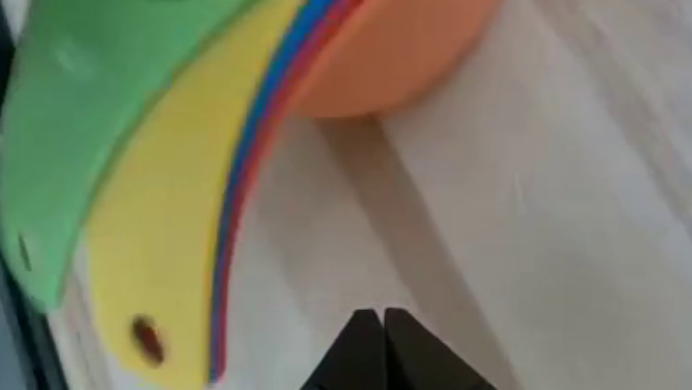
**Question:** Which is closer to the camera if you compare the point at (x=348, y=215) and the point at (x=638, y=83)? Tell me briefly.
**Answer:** The point at (x=638, y=83) is the nearer one.

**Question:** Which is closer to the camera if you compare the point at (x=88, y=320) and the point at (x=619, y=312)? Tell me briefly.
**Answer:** The point at (x=619, y=312) is the nearer one.

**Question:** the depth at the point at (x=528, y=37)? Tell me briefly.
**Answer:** Looks like 12.8 cm.

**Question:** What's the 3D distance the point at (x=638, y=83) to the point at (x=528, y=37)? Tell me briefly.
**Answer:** Estimated: 2.5 cm.

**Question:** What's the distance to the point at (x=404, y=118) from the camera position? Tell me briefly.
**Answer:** I'd estimate 13.9 cm.

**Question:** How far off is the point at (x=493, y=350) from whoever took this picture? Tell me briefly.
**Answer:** Somewhere near 12.2 cm.

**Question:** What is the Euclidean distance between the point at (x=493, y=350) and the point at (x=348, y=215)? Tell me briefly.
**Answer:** Looks like 4.7 cm.

